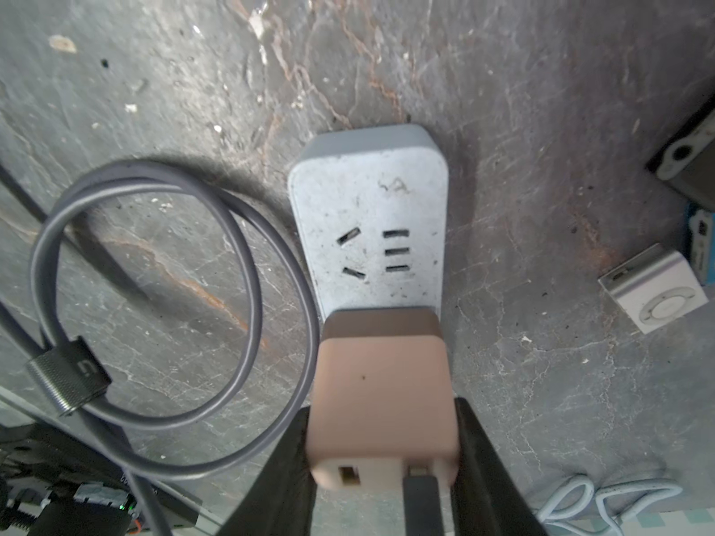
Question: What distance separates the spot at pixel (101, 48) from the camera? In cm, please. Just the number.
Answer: 8.6

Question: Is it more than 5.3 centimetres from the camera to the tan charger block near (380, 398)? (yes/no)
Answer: Yes.

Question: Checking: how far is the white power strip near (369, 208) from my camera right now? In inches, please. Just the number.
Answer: 3.3

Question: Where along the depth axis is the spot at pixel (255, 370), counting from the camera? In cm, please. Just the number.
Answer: 17.9

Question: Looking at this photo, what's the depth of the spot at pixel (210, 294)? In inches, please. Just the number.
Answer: 5.6

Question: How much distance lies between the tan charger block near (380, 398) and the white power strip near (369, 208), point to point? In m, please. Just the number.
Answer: 0.049

